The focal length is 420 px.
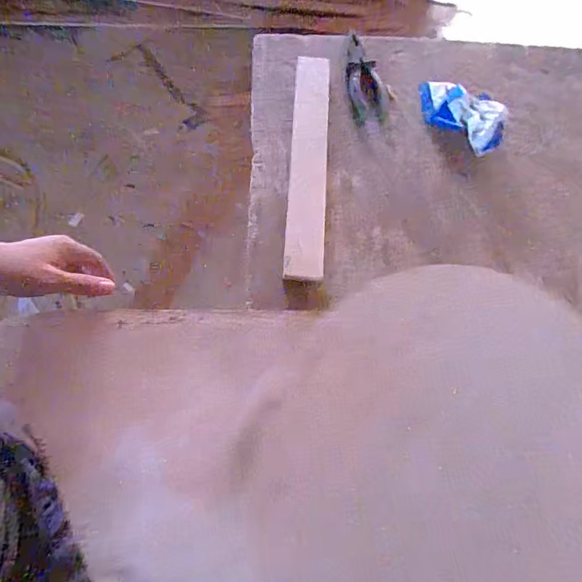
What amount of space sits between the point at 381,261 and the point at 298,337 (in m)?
0.154

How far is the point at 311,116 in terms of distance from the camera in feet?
2.117

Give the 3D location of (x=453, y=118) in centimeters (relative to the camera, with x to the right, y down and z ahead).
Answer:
(24.0, -25.7, 62.9)

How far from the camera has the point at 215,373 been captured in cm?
52.4

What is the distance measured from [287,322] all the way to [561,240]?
40.9 centimetres

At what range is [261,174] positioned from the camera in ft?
1.982

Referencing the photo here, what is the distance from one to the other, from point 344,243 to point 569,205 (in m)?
0.344

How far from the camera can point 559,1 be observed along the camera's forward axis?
1.862m

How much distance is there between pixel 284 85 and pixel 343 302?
37.4 centimetres

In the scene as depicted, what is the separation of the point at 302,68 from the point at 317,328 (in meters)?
0.428

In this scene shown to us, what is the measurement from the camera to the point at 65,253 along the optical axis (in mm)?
453

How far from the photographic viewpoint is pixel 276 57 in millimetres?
671

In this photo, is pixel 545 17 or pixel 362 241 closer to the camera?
pixel 362 241

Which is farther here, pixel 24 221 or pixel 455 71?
pixel 455 71

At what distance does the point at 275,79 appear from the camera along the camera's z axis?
67.2 cm

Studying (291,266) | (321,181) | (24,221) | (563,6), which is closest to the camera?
(24,221)

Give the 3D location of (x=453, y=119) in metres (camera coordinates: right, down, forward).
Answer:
(0.240, -0.255, 0.628)

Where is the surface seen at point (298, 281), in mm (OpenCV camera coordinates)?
(8, -13, 551)

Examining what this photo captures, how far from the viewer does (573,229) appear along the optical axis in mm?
621

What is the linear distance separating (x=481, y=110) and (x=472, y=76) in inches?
4.91

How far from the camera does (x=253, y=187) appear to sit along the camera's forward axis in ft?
1.974

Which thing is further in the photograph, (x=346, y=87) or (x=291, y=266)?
(x=346, y=87)

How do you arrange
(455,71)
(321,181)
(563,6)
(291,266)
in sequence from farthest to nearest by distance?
(563,6), (455,71), (321,181), (291,266)
